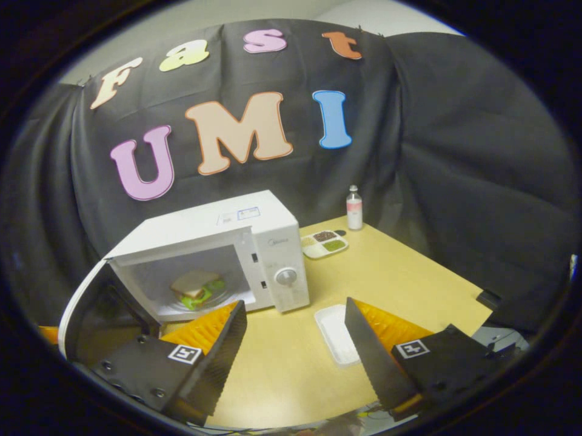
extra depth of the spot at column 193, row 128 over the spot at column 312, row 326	8 in
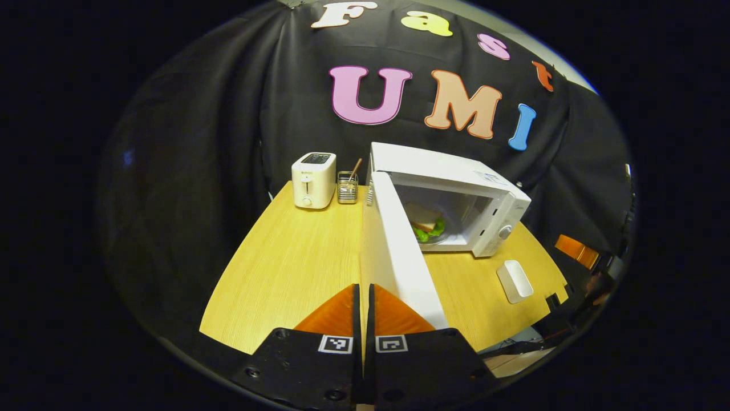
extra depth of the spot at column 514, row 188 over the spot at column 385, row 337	11 in
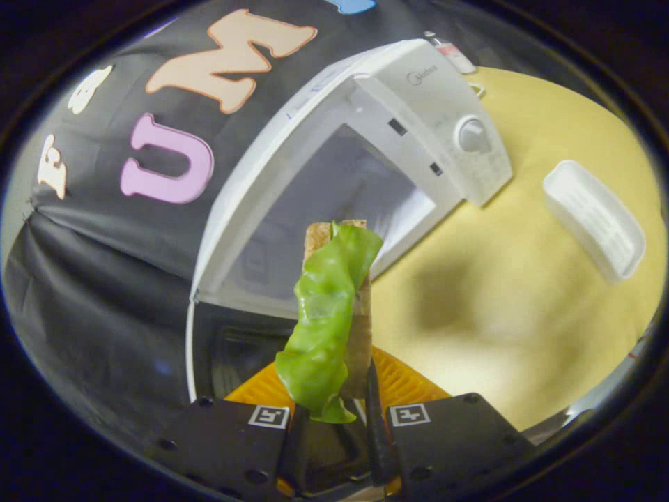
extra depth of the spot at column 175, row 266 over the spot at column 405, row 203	16 in
